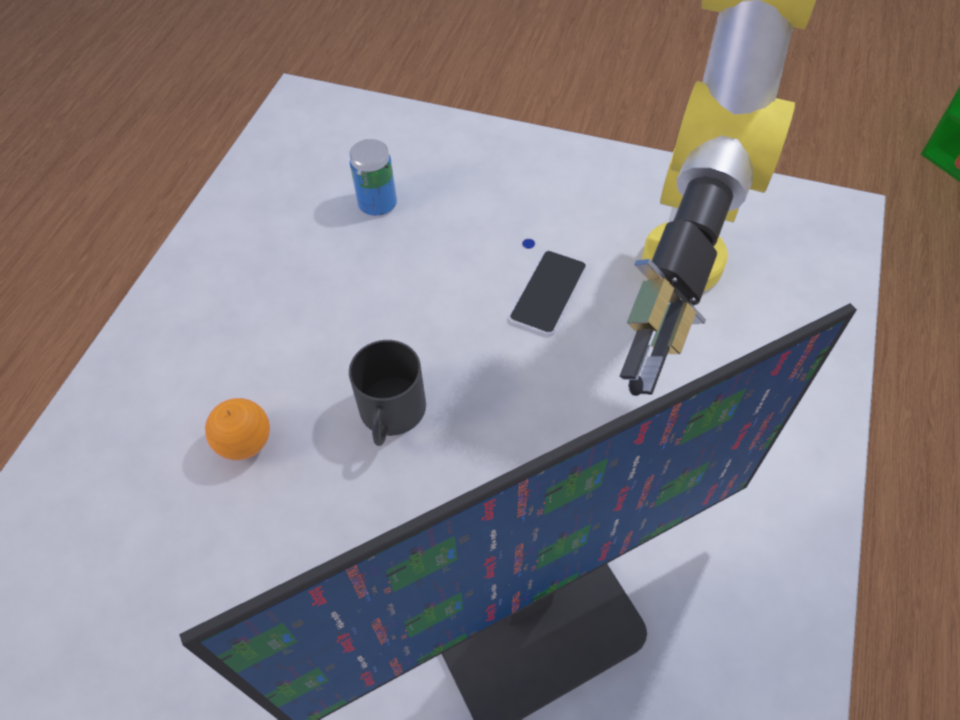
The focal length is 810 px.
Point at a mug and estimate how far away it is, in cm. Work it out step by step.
Position in the image: (388, 379)
Edge pixels: (376, 341), (402, 433)
Size in pixels = √((402 - 376)² + (433 - 341)²) = 96 px
Physical size ≈ 12.4 cm
Distance from the camera = focal length · physical size / size in pixels = 810 · 12.4 / 96 = 104.6 cm
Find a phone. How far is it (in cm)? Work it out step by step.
Position in the image: (548, 293)
Edge pixels: (527, 282), (569, 303)
Size in pixels = √((569 - 527)² + (303 - 282)²) = 47 px
Physical size ≈ 7.0 cm
Distance from the camera = focal length · physical size / size in pixels = 810 · 7.0 / 47 = 120.6 cm
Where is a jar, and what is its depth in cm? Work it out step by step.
Position in the image: (373, 177)
Edge pixels: (365, 139), (380, 214)
Size in pixels = √((380 - 365)² + (214 - 139)²) = 76 px
Physical size ≈ 11.7 cm
Distance from the camera = focal length · physical size / size in pixels = 810 · 11.7 / 76 = 124.7 cm
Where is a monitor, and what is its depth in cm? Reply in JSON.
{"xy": [517, 557], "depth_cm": 69.8}
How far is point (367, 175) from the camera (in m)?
1.205
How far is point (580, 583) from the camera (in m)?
0.943
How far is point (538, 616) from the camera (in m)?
0.923
